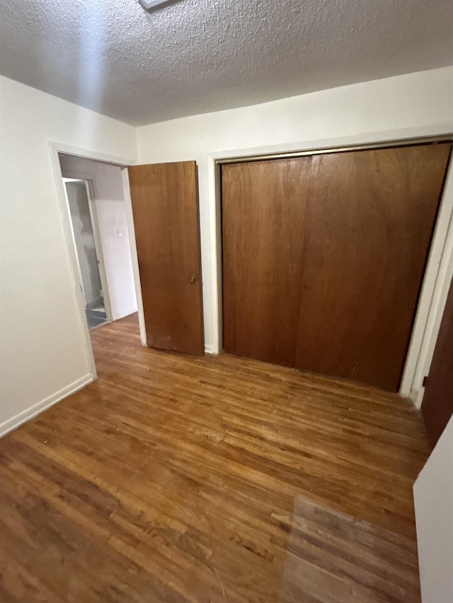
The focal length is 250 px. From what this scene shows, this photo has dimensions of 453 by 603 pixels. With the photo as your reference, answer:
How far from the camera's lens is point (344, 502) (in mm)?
1332

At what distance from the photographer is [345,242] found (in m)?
2.01

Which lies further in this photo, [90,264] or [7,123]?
[90,264]

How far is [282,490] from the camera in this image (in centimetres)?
140

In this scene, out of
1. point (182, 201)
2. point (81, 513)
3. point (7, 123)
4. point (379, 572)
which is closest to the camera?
point (379, 572)

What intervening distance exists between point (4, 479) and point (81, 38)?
2.49 meters

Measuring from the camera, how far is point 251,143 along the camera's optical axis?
6.82 ft

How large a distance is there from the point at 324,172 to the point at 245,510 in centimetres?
230

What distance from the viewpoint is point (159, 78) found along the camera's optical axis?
162 cm

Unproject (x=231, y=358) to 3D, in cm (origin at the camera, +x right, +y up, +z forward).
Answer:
(6, -64, 274)

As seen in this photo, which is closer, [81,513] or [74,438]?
[81,513]

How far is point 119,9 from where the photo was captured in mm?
1081

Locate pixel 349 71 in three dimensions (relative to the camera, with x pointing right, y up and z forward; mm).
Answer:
(771, 1448, 1551)

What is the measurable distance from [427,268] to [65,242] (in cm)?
281

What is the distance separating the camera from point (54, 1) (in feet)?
3.40

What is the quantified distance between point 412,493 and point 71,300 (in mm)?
2685

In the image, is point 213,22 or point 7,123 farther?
point 7,123

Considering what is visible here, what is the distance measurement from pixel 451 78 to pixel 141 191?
2410 mm

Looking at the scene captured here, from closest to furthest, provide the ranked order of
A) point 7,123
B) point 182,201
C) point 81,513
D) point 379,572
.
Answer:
point 379,572
point 81,513
point 7,123
point 182,201

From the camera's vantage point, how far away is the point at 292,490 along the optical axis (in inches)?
55.1

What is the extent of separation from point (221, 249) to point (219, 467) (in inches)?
72.6

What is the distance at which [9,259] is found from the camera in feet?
5.57

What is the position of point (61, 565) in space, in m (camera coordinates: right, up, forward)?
(-0.74, -1.19, 1.11)
